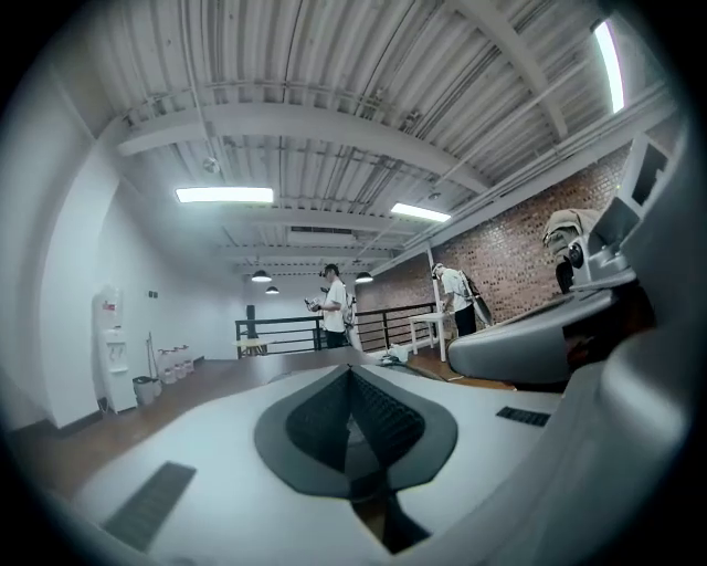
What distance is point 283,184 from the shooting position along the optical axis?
2.321m

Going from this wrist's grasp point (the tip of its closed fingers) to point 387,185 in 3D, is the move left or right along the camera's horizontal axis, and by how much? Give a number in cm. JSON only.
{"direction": "right", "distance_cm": 63.3}

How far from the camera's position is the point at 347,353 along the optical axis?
3.611 feet

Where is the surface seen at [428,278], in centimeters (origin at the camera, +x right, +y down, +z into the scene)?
(214.5, -5.6, 433.9)

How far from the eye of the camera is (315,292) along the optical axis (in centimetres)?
567.6

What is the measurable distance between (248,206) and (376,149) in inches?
96.12

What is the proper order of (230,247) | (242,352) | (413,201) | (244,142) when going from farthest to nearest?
(230,247) > (413,201) > (242,352) > (244,142)

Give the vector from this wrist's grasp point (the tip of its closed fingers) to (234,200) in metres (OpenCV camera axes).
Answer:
(-1.385, -1.005, 1.544)

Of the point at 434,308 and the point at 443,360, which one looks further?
the point at 434,308

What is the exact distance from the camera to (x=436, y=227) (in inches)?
139.14

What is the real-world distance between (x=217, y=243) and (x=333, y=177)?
11.893ft

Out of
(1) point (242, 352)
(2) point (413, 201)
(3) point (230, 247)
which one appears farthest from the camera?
(3) point (230, 247)

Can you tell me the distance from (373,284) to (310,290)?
243.1cm

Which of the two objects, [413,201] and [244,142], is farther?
[413,201]

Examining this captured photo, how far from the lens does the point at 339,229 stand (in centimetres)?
384.0

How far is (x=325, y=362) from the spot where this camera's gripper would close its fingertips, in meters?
0.963

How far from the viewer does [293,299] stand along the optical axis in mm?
5371

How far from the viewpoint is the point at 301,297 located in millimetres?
5468

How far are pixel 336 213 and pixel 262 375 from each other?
316.7 centimetres

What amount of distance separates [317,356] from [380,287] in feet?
17.286

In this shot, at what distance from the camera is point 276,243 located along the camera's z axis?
440.4 centimetres

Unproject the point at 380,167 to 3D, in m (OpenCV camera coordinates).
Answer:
(0.457, -1.689, 2.203)

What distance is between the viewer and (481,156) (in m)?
1.866

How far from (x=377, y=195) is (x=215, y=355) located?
523.7 cm

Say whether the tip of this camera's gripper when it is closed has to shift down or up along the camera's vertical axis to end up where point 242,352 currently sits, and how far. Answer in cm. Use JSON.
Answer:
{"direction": "down", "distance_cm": 117.4}

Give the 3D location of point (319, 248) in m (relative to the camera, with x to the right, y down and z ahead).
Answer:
(-0.908, -0.960, 4.915)

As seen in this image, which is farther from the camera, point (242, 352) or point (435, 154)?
point (242, 352)
